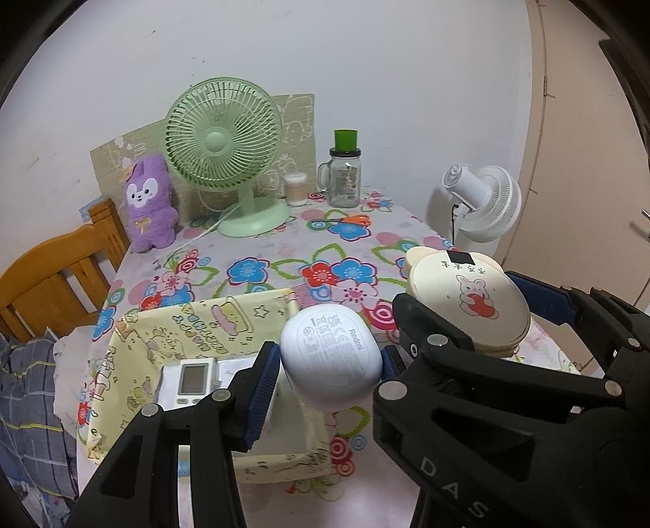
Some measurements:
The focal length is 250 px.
* **the yellow box located at (134,345) z distance from camera:** 20.3 centimetres
* **the white case located at (331,358) range from camera:** 10.5 centimetres
* **true width of the white case located at (331,358):** 4.3 centimetres
